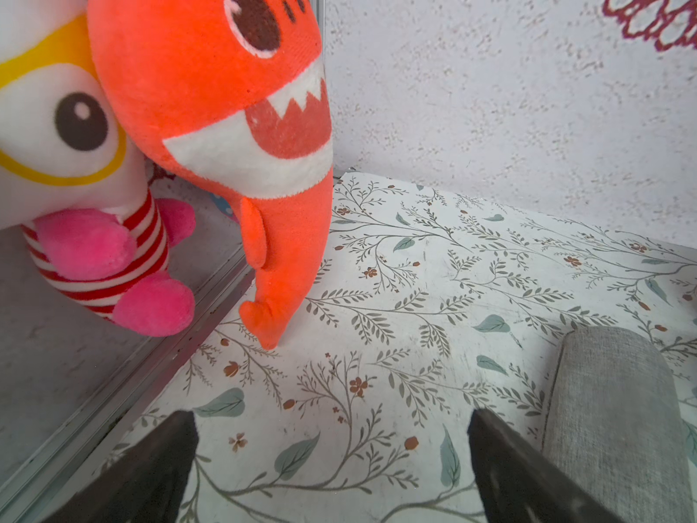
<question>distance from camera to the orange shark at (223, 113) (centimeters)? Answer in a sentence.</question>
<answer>The orange shark at (223, 113) has a depth from the camera of 11.7 centimeters.</answer>
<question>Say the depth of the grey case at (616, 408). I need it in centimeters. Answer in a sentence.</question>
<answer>The grey case at (616, 408) has a depth from the camera of 17.7 centimeters.</answer>
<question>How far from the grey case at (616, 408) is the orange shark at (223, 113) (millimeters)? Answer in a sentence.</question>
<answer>The real-world distance between the orange shark at (223, 113) and the grey case at (616, 408) is approximately 256 millimeters.</answer>
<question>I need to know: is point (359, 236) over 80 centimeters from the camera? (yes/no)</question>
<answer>No</answer>
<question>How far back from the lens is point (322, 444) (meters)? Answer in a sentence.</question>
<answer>Along the camera's viewing axis, point (322, 444) is 0.188 meters out.</answer>
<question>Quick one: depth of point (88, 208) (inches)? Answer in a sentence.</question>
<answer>The range from the camera to point (88, 208) is 5.3 inches.</answer>
